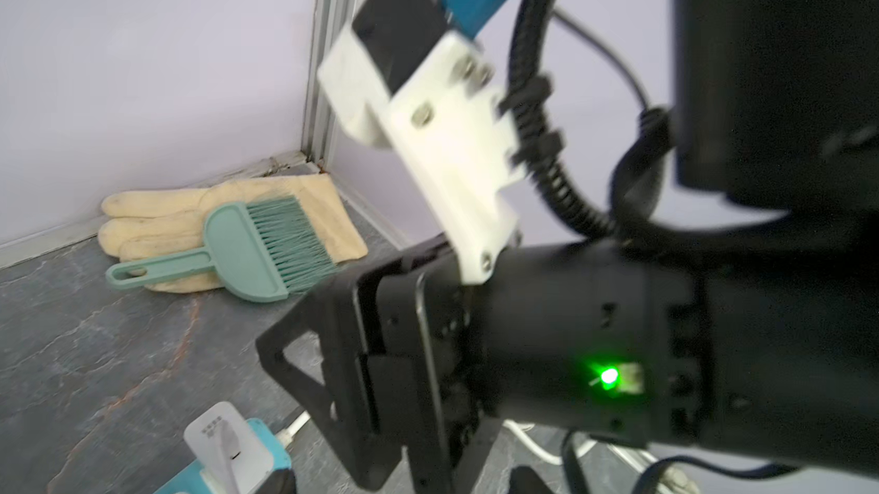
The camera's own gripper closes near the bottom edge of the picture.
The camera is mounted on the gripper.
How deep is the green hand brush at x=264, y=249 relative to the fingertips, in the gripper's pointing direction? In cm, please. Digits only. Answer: 28.6
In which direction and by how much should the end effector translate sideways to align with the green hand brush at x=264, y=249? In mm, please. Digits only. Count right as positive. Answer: -136
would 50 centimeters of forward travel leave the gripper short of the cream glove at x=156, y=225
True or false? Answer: False.
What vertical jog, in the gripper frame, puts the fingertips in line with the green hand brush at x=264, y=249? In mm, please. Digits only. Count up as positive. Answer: -46
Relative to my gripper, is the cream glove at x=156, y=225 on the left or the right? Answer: left
